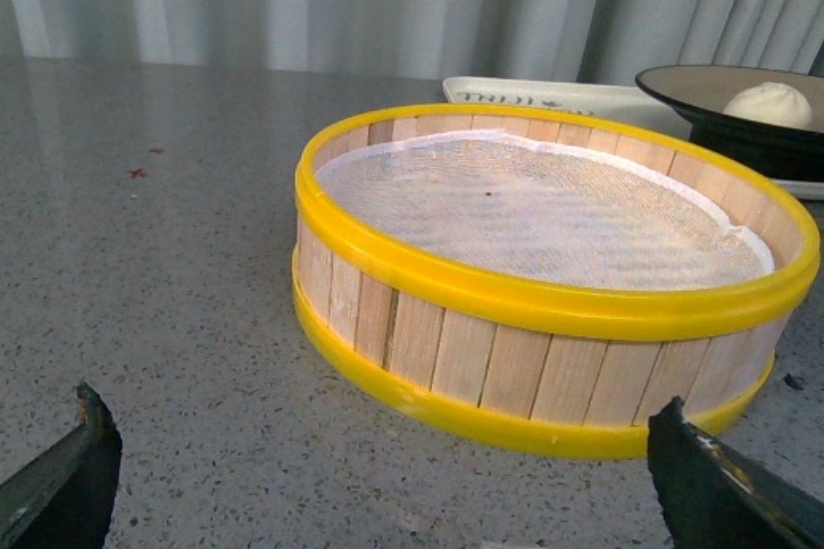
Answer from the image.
<question>lateral offset of the yellow-rimmed wooden-slat steamer basket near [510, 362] from the gripper fingers? Measure in millimeters. Answer in a sentence.</question>
<answer>It's 53 mm to the right.</answer>
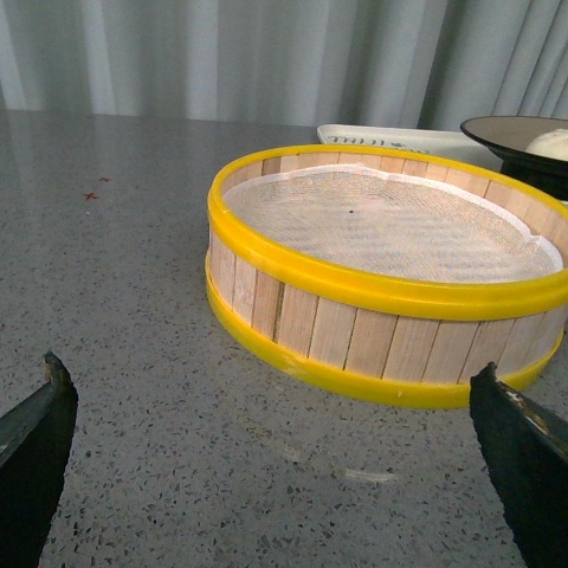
<question>lateral offset of the yellow-rimmed wooden-slat steamer basket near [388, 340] from the gripper fingers? Measure in millimeters. Answer in a sentence.</question>
<answer>It's 62 mm to the right.</answer>
